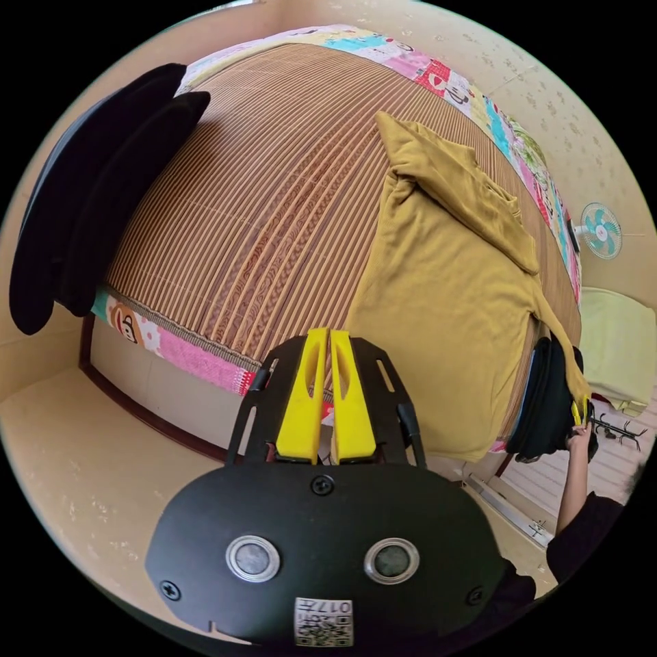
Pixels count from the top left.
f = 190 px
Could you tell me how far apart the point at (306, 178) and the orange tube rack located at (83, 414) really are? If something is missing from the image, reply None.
None
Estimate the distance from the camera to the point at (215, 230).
Approx. 9 inches
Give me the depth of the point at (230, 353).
Approx. 9 inches
